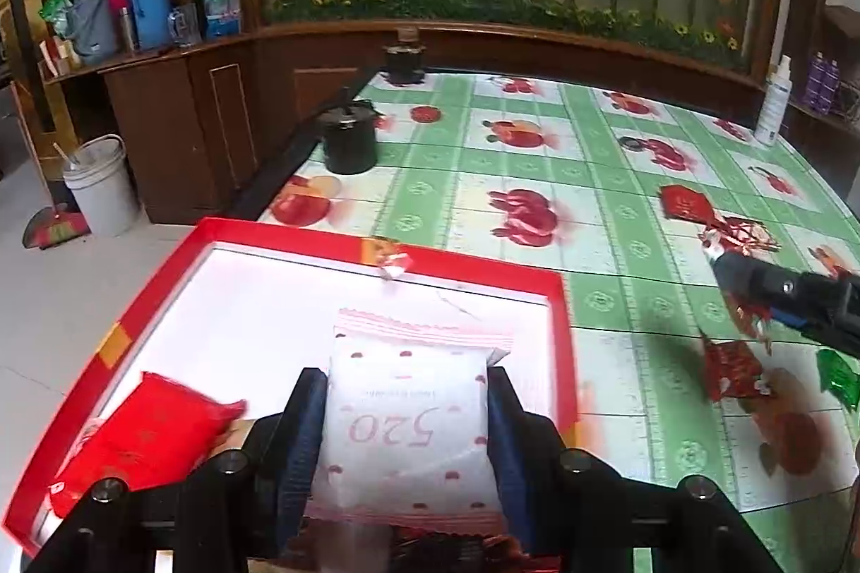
Which way, leftward or rightward in the camera's view, must the red packet at (166, 425) be slid to knock into the white bottle at (762, 133)?
=> rightward
If this scene were split into depth-ordered layers for compositing, would the layer for the white bottle at (762, 133) sit below the layer for the red packet at (166, 425)?
=> yes
Putting the white bottle at (762, 133) and the red packet at (166, 425) in a lunchbox without changing their sideways order in the image, on which side does the red packet at (166, 425) end up: right or left?
=> left
